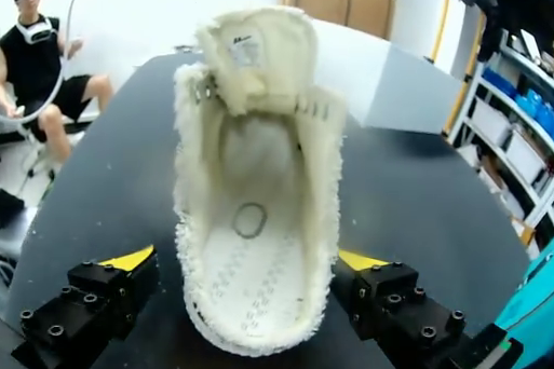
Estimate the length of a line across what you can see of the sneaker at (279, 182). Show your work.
True span ~ 7.9 cm
Opposite edges: (176, 182), (338, 182)
Span in the image = 338 - 176 = 162 px
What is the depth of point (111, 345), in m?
0.08
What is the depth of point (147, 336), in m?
0.09
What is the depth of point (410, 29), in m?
1.20
